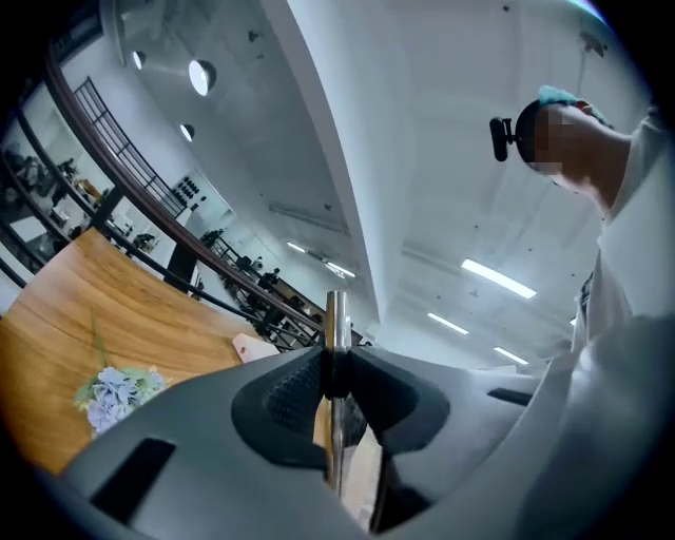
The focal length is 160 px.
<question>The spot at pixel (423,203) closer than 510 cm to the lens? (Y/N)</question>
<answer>Y</answer>
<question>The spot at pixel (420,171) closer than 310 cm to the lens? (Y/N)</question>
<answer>Y</answer>
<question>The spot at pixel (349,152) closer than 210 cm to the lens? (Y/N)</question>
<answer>Y</answer>
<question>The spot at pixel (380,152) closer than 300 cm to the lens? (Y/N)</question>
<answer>Y</answer>
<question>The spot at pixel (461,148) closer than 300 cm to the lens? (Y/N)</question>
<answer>Y</answer>
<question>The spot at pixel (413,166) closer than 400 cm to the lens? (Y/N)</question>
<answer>Y</answer>
